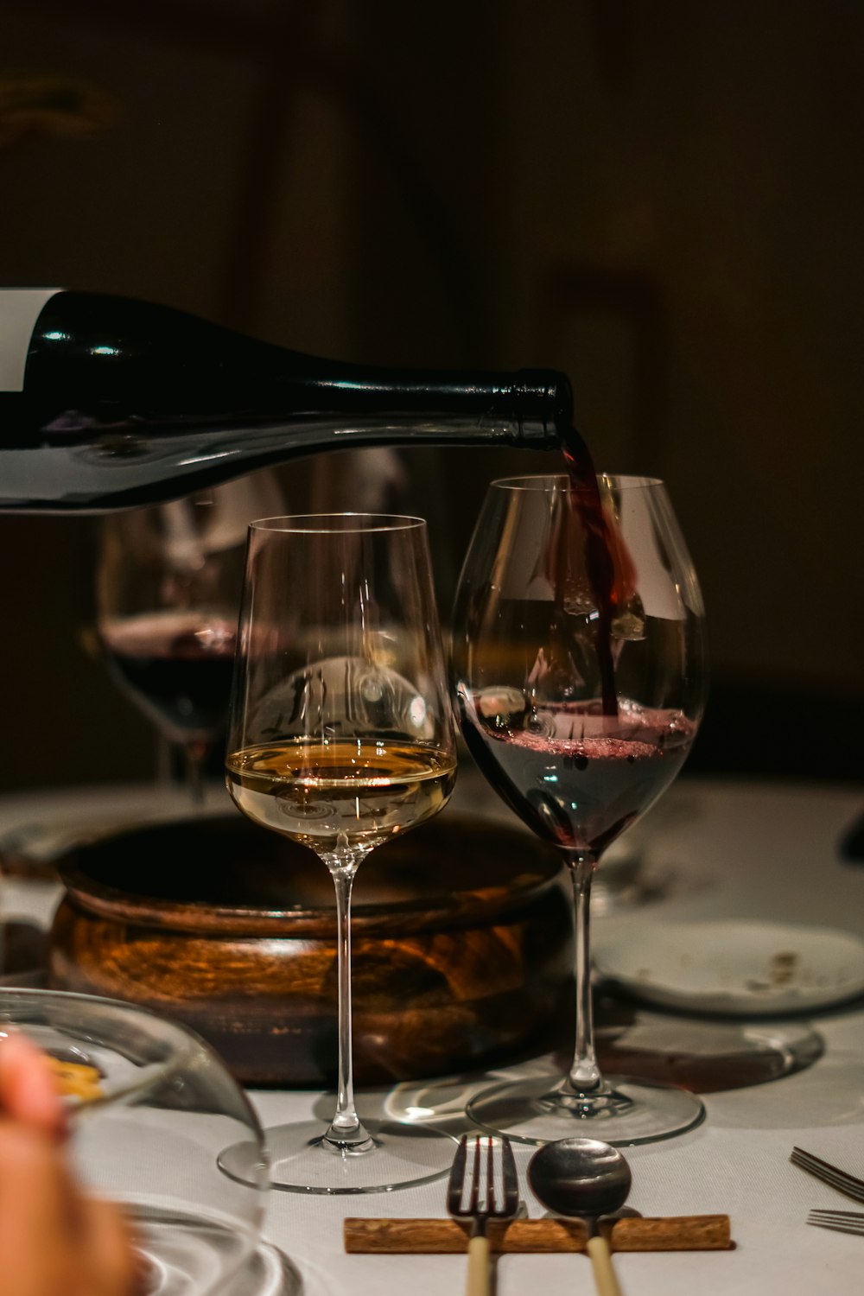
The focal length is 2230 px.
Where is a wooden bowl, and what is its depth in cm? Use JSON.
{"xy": [279, 945], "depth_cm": 80.4}
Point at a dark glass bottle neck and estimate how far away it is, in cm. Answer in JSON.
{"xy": [263, 378], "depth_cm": 90.0}
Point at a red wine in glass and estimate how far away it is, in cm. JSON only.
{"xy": [581, 726], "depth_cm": 79.1}
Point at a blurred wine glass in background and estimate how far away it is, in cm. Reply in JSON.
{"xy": [179, 608], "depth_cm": 109.0}
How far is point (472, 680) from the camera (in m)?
0.80
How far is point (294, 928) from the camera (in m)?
0.81
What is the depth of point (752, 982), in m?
0.94
